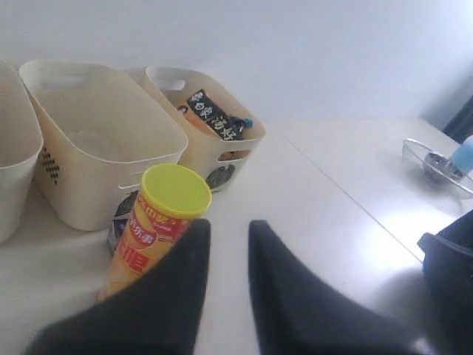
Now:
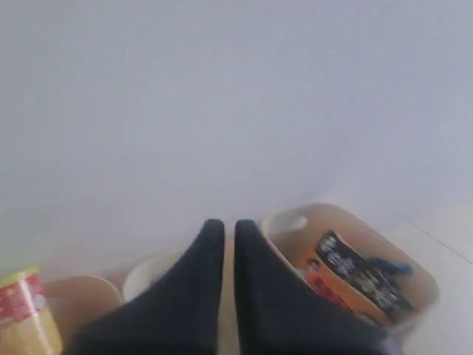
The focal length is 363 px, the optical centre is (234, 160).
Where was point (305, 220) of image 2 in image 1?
[184, 83]
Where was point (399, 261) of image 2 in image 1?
[245, 117]
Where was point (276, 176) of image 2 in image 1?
[165, 29]
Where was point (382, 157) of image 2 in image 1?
[254, 48]
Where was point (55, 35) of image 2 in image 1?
out of view
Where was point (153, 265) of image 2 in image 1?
[44, 66]
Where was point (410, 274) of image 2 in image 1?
[250, 126]
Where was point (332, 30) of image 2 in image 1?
out of view
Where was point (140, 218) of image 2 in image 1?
[38, 18]
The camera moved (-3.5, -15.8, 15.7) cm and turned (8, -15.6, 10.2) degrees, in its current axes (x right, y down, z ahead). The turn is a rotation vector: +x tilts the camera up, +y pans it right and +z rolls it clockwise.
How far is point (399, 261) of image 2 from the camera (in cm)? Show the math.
In image 1: (245, 117)
Lens distortion: small
With the camera's turn undone = (245, 117) rotated by (-8, 15.6, -10.2) degrees = (343, 157)
Parallax in y = 157 - 261 = -104 px
Pixels from centre = 157 - 160 = -3 px
Depth = (focal length × move down - pixels from centre × move ahead) / parallax = (363 × (-15.8) - (-3) × 15.7) / (-104) = (-5735.4 - (-47.1)) / (-104) = -5688.3 / (-104) = 54.7 cm
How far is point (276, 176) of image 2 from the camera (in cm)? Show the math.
In image 1: (165, 29)
Lens distortion: small
With the camera's turn undone = (165, 29) rotated by (-8, 15.6, -10.2) degrees = (249, 91)
Parallax in y = 91 - 176 = -85 px
Pixels from centre = 91 - 160 = -69 px
Depth = (focal length × move down - pixels from centre × move ahead) / parallax = (363 × (-15.8) - (-69) × 15.7) / (-85) = (-5735.4 - (-1083.3)) / (-85) = -4652.1 / (-85) = 54.7 cm
